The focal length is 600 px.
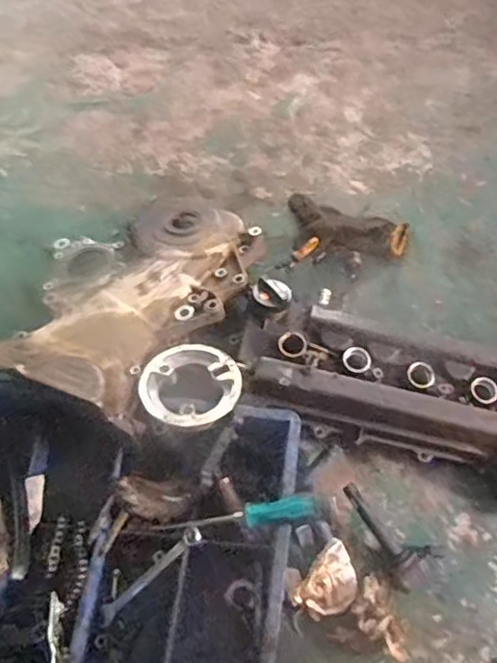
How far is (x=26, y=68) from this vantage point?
113.5 centimetres

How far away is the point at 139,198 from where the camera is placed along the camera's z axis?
3.181ft

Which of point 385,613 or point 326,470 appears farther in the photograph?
point 326,470

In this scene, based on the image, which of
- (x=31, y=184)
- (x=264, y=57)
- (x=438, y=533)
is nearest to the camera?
(x=438, y=533)

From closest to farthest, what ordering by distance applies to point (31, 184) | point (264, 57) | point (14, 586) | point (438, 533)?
1. point (14, 586)
2. point (438, 533)
3. point (31, 184)
4. point (264, 57)

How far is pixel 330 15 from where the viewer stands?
1.163 metres

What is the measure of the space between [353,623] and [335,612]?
2.5 cm

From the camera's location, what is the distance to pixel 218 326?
824mm

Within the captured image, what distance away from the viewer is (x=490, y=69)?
1125mm

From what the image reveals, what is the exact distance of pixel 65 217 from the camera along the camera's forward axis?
38.56 inches

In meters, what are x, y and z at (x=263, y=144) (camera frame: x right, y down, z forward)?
(0.027, -0.324, 1.033)

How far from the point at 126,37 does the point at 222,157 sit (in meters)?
0.348

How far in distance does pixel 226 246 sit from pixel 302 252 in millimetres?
122

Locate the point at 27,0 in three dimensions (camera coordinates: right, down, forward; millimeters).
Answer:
(-423, -638, 1190)

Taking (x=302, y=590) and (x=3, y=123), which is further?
(x=3, y=123)

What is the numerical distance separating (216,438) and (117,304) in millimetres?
241

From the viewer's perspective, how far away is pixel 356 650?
0.708 metres

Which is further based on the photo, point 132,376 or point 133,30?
point 133,30

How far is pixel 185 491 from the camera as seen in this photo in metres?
0.724

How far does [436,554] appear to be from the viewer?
75.4 cm

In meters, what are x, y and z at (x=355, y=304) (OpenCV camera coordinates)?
(0.169, -0.041, 0.926)

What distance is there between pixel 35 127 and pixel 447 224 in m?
0.728

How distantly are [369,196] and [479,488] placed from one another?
0.491 m
